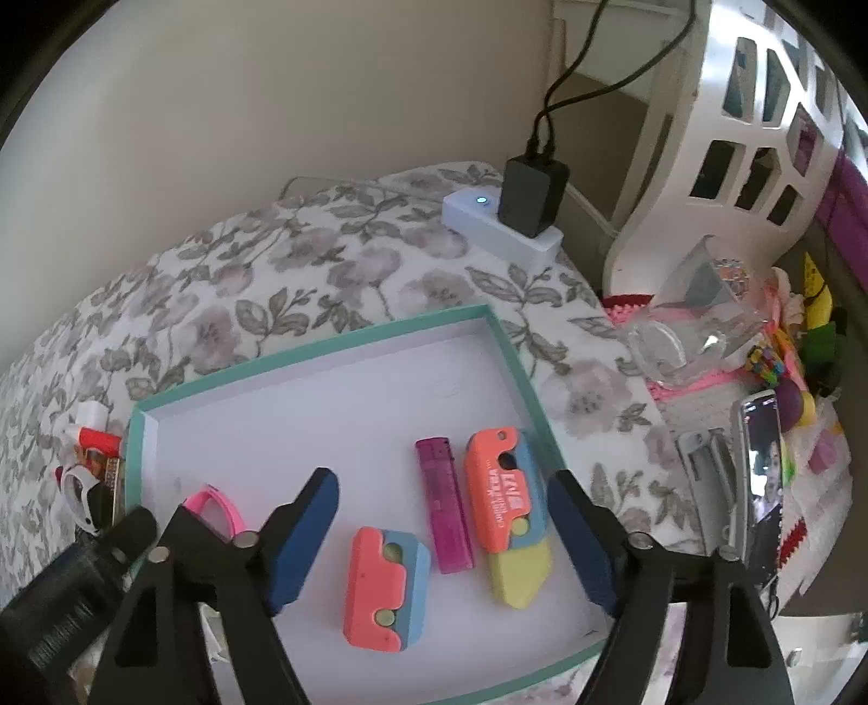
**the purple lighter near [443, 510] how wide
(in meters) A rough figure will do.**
about 0.02 m

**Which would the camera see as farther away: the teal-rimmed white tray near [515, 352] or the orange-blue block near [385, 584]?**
the teal-rimmed white tray

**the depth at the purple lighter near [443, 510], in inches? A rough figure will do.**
about 7 in

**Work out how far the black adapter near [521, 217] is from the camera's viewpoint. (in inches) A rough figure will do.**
about 10 in

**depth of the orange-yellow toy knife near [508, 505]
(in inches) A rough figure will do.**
about 7 in

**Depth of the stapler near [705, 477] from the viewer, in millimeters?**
about 193 mm

